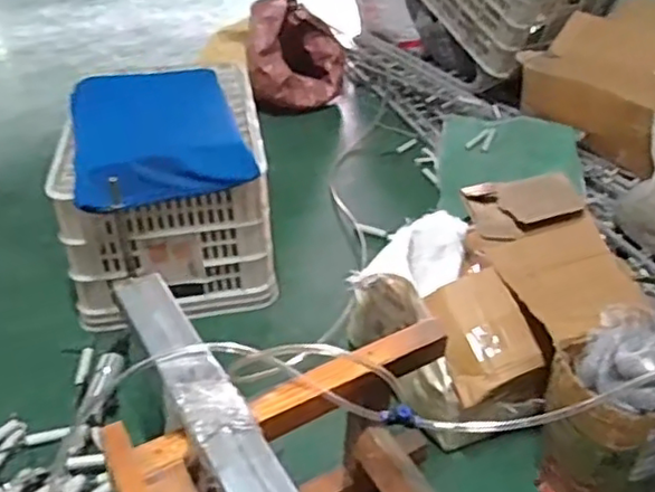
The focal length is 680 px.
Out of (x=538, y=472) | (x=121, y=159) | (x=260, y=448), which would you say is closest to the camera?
(x=260, y=448)

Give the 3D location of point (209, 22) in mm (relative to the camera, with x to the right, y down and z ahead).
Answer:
(-442, -841, 2526)

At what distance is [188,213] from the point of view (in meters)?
1.16

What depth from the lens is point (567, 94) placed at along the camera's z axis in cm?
158.6

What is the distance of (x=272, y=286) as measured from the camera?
1.31 m

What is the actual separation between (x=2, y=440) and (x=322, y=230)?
2.375ft

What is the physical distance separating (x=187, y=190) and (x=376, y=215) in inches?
24.36

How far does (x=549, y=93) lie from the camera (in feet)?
5.36

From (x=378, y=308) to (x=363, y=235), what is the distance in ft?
1.11

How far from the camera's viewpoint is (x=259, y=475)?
65.5cm

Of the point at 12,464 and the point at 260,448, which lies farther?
the point at 12,464

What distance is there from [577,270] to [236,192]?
1.865 feet

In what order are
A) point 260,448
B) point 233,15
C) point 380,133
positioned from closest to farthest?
point 260,448
point 380,133
point 233,15

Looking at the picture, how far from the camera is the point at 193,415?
27.85 inches

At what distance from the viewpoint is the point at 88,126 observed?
119.5 cm

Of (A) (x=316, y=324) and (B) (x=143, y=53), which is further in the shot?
(B) (x=143, y=53)

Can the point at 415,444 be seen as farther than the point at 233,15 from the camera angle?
No

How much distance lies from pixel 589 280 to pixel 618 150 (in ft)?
2.10

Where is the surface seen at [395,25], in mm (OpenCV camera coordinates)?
(226, -739, 2199)

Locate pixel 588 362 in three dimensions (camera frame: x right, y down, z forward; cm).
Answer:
(34.3, 15.3, 87.9)

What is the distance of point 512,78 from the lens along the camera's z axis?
1765 millimetres

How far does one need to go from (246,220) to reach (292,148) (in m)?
0.67

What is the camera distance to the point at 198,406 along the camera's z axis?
2.347 feet
